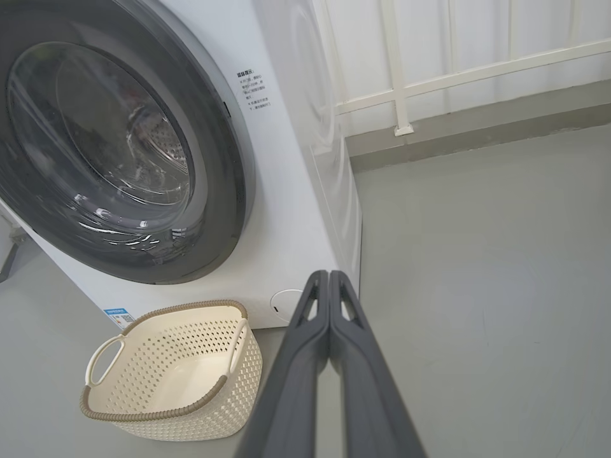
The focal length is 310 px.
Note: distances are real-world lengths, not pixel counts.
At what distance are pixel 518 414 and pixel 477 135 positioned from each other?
0.948 meters

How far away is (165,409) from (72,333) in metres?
0.478

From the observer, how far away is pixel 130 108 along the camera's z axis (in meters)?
0.445

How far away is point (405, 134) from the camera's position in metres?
1.171

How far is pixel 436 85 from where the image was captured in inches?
41.86

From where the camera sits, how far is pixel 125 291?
0.655 meters

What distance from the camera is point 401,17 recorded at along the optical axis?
0.990 m

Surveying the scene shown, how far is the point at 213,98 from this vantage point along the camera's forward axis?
13.82 inches

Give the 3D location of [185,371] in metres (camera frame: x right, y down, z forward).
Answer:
(-0.251, 0.300, 0.664)

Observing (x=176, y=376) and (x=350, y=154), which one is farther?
(x=350, y=154)

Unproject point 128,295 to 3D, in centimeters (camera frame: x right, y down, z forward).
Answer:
(-36.6, 13.8, 66.1)

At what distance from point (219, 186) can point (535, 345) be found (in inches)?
21.05

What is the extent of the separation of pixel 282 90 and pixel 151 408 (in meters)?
0.624

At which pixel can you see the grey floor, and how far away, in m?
[548,287], 0.548 m

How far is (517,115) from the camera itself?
3.458 ft

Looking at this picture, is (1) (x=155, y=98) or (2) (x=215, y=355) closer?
(1) (x=155, y=98)

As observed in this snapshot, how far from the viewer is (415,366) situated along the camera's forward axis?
51.1 centimetres
